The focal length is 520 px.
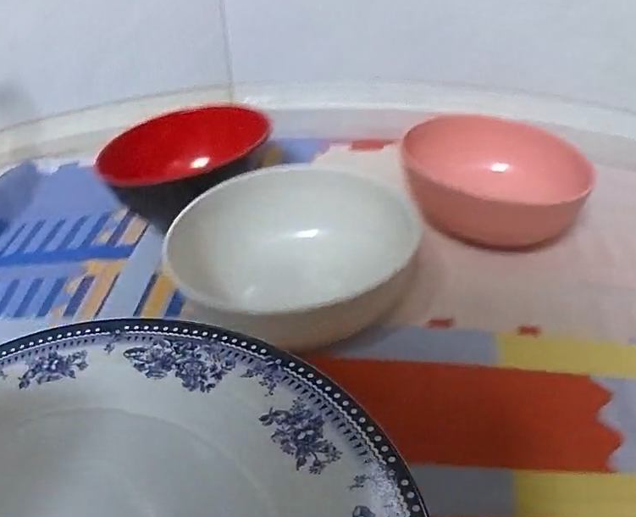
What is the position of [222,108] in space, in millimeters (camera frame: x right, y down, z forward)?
(-70, -114, 372)

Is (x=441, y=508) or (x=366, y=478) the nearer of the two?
(x=366, y=478)

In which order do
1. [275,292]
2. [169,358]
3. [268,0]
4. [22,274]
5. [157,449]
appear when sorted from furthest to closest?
1. [268,0]
2. [22,274]
3. [275,292]
4. [169,358]
5. [157,449]

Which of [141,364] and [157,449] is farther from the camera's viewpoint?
[141,364]

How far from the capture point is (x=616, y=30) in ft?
1.122

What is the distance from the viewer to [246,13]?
15.13 inches

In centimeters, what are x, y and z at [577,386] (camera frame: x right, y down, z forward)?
(12.8, 5.8, 23.0)

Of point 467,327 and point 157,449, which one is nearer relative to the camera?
point 157,449

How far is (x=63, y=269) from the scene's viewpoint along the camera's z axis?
0.339 m

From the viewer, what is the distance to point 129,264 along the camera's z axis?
333mm

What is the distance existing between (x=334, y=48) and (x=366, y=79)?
3.6 cm

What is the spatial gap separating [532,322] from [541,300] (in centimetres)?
2.1

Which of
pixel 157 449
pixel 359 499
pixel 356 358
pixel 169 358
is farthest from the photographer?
pixel 356 358

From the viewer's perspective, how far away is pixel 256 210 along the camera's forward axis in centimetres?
30.0

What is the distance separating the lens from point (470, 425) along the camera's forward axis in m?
0.216

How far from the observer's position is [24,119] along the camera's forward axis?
450 mm

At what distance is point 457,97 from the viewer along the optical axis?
1.324ft

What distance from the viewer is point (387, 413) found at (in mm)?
225

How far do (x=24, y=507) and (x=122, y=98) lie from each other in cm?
38.4

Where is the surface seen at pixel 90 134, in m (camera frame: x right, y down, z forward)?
(-0.207, -0.125, 0.444)

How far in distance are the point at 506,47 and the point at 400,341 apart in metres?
0.264

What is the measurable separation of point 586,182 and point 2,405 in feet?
1.066

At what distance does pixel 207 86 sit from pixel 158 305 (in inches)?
8.58
